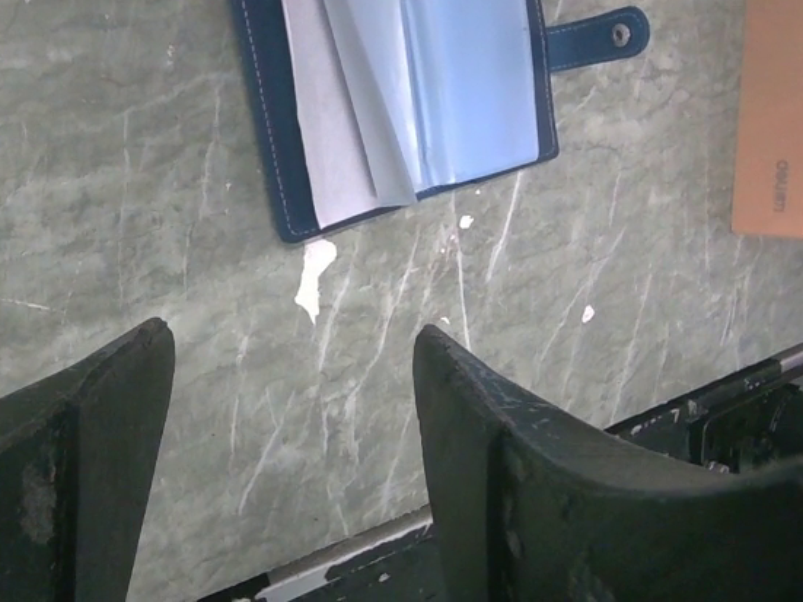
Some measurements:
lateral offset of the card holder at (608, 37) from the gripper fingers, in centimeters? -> 13.6 cm right to line up with the card holder at (608, 37).
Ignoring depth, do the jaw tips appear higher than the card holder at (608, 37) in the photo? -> No.
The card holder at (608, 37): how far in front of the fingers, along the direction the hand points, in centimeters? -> I'd say 17.5 cm.
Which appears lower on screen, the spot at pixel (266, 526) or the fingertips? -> The spot at pixel (266, 526) is lower in the image.
